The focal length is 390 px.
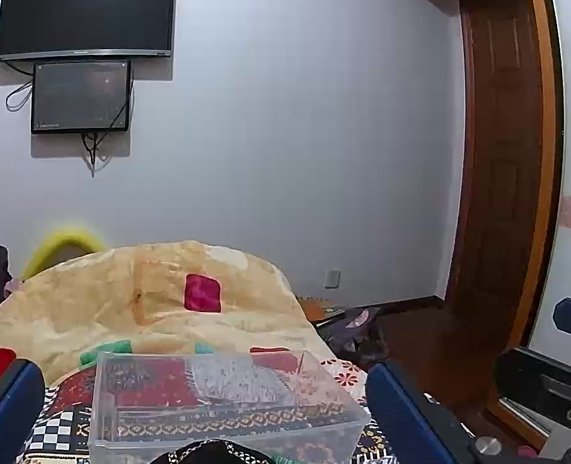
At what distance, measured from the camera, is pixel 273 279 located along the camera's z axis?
1004 mm

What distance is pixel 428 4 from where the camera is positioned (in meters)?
2.022

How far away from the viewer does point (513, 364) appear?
119 mm

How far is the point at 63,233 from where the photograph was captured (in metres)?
1.415

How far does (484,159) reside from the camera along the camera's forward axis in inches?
82.09

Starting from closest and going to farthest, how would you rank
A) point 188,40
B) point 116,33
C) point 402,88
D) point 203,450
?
point 203,450 < point 116,33 < point 188,40 < point 402,88

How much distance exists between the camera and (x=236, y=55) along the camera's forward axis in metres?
1.598

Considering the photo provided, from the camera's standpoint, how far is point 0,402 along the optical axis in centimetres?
6.9

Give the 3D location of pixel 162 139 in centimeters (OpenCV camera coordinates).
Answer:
(-50.6, -39.5, 154.0)

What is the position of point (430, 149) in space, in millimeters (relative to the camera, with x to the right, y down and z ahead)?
(886, -491, 2191)

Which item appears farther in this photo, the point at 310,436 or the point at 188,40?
the point at 188,40

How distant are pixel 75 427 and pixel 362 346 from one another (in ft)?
4.924

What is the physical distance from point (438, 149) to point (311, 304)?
4.166 feet

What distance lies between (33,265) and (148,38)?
3.508 feet

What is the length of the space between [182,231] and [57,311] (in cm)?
97.7

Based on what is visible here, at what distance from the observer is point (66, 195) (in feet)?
4.624

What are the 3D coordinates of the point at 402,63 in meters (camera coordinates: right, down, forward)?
(0.700, -0.945, 1.993)

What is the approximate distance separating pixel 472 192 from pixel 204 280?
192.7 cm

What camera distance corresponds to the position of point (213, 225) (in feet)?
5.635

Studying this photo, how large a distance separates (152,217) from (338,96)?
1.077m

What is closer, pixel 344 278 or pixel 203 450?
pixel 203 450

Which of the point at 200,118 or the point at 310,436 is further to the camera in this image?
the point at 200,118

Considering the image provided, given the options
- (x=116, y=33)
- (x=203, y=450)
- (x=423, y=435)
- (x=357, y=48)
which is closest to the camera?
(x=423, y=435)
